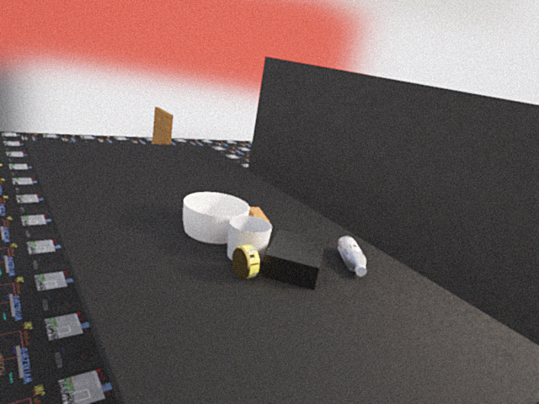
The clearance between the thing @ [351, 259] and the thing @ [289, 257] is 2.4 inches.
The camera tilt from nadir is 71 degrees.
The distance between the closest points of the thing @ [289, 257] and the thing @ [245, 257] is 1.0 inches.
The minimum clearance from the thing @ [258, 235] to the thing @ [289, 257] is 0.5 inches.
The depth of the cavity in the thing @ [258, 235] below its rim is 3.8 inches.
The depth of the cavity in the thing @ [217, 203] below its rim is 3.5 inches.
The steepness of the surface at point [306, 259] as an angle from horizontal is 1 degree.
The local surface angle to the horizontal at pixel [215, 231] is 84 degrees.
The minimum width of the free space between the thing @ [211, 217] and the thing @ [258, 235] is 0.7 inches.
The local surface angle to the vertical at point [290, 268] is 0 degrees.
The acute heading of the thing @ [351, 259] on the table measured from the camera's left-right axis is 85 degrees.
